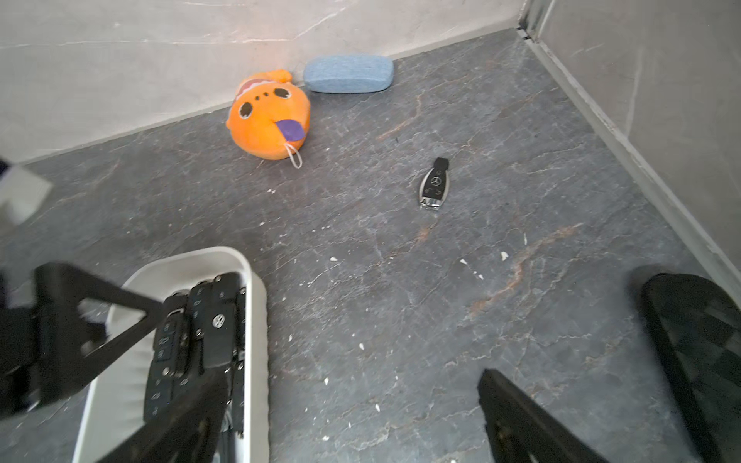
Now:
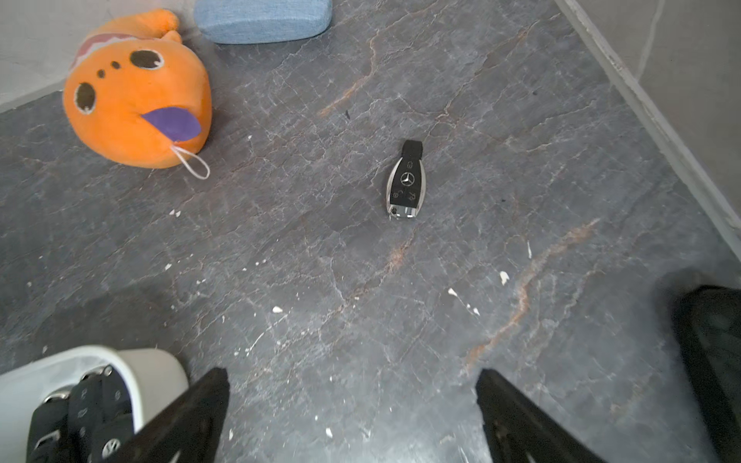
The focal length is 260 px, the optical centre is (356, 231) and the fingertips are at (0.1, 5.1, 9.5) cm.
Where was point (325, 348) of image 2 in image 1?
[365, 288]
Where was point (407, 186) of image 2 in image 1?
[435, 185]
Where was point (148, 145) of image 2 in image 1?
[271, 141]
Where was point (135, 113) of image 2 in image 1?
[271, 120]
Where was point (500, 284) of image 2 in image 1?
[500, 260]
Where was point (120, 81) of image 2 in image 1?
[267, 103]
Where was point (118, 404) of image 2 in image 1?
[221, 300]
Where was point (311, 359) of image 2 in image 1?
[354, 294]
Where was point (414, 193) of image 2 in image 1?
[440, 190]
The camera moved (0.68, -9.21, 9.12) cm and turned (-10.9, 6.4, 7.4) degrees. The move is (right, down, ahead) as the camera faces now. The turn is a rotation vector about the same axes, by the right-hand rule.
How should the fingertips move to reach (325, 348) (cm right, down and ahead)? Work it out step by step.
Match in image 1: (365, 288)
Lens distortion: small
With the camera's turn undone = (365, 288) rotated by (10.9, -6.4, -7.4) degrees = (340, 238)
Parallax in y = 238 - 348 = -110 px
Pixels from centre = 238 - 231 = 7 px
Depth = (focal length × move down - pixels from centre × move ahead) / parallax = (260 × (-9.21) - 7 × 9.12) / (-110) = (-2394.6 - 63.84) / (-110) = -2458.44 / (-110) = 22.3 cm
Right of the camera ≈ -2.7 cm
Down from the camera ≈ 9.4 cm
Offset = (right, down, depth) - fingertips = (-2.7, 9.4, 22.3) - (0.1, 5.1, 9.5) = (-2.8, 4.3, 12.8) cm
Between the fingers? no
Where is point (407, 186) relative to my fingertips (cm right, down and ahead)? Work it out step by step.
Match in image 1: (435, 185)
Lens distortion: small
With the camera's turn undone = (435, 185) rotated by (10.9, -6.4, -7.4) degrees = (398, 125)
Parallax in y = 125 - 186 = -61 px
Pixels from centre = 125 - 231 = -106 px
Depth = (focal length × move down - pixels from centre × move ahead) / parallax = (260 × (-9.21) - (-106) × 9.12) / (-61) = (-2394.6 - (-966.72)) / (-61) = -1427.88 / (-61) = 23.4 cm
Right of the camera ≈ 4.6 cm
Down from the camera ≈ -3.8 cm
Offset = (right, down, depth) - fingertips = (4.6, -3.8, 23.4) - (0.1, 5.1, 9.5) = (4.5, -8.9, 13.9) cm
Between the fingers? no
